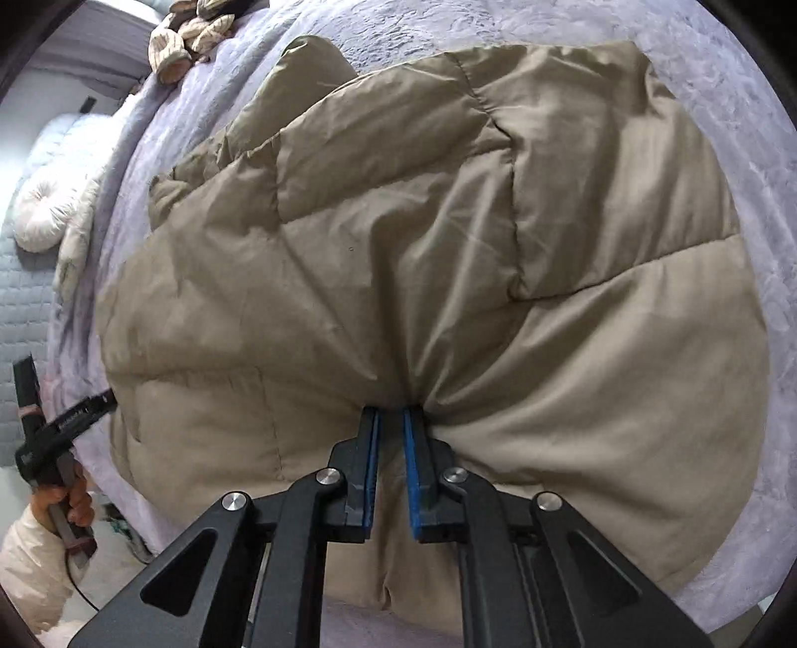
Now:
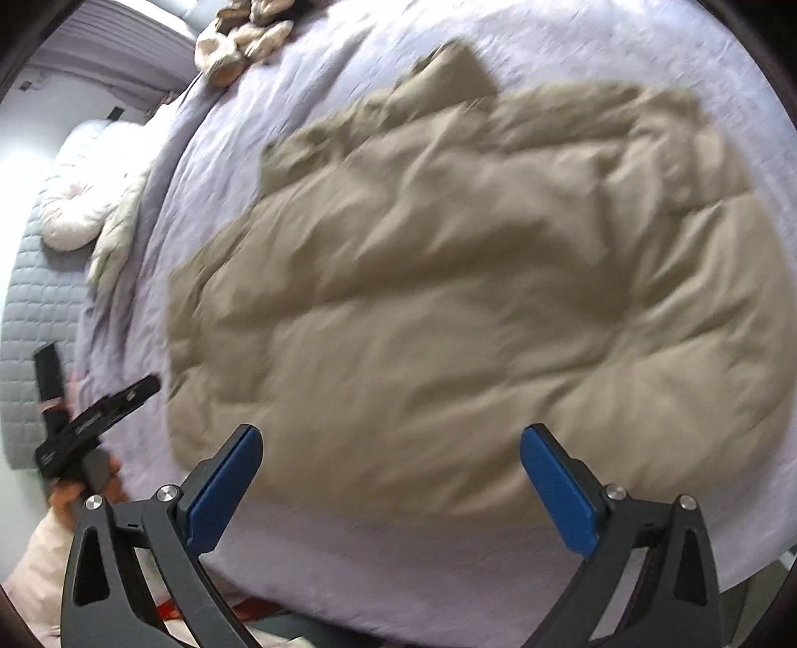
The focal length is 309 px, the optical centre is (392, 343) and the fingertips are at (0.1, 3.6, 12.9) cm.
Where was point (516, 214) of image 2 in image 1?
[264, 324]
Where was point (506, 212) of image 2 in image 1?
[254, 322]
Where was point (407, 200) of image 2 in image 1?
[186, 291]
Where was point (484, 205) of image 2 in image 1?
[236, 310]
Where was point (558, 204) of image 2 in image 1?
[316, 307]
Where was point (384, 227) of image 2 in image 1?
[170, 322]
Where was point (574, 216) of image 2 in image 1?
[335, 322]
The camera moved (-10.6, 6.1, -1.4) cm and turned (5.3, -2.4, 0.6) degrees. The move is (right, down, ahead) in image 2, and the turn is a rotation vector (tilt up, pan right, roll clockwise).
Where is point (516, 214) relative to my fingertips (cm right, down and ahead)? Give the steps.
Same point in image 1: (264, 324)
Lens distortion: too large to triangulate
Estimated depth: about 12.6 cm
Right of the camera: about 5.8 cm
Down from the camera: about -6.0 cm
From the fingertips = (right, down, depth) - fingertips = (5.8, -6.0, 12.6) - (0.1, 3.6, 12.9) = (5.7, -9.6, -0.3) cm
Between the fingers? no
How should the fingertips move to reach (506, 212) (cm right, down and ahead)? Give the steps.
Same point in image 1: (254, 322)
Lens distortion: too large to triangulate
Estimated depth: about 12.7 cm
Right of the camera: about 5.3 cm
Down from the camera: about -6.1 cm
From the fingertips = (right, down, depth) - fingertips = (5.3, -6.1, 12.7) - (0.1, 3.6, 12.9) = (5.2, -9.7, -0.2) cm
Between the fingers? no
